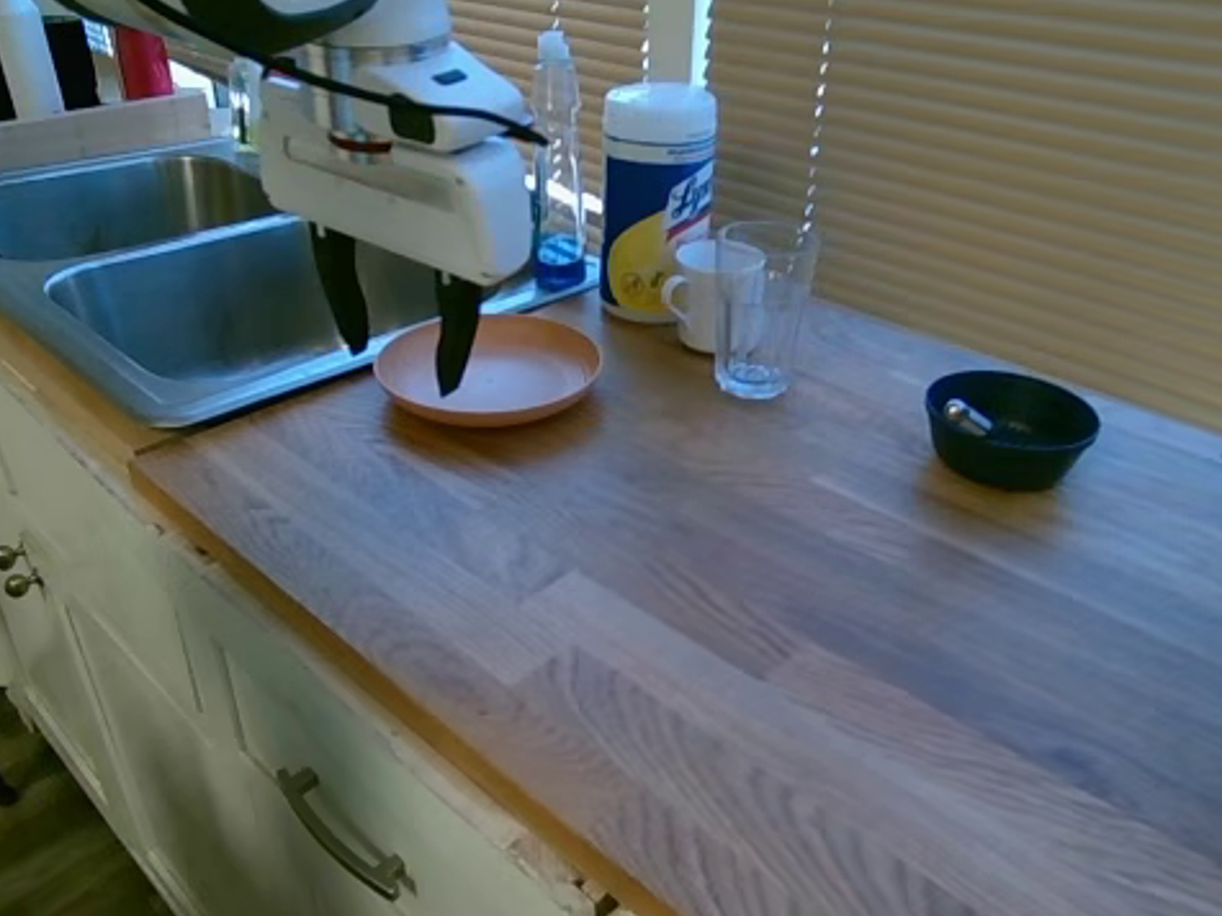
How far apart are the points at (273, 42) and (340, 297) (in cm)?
22.9
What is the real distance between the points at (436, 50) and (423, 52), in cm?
1.0
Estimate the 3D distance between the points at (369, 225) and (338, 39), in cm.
11.1
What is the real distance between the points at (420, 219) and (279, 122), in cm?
11.9
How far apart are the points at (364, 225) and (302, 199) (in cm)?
5.5
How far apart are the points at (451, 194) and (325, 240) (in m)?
0.132
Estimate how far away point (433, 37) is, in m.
0.555
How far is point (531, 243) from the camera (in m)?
0.591
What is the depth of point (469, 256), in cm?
58.2
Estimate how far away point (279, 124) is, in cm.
62.7
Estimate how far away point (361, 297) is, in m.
0.694
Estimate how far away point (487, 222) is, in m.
0.557
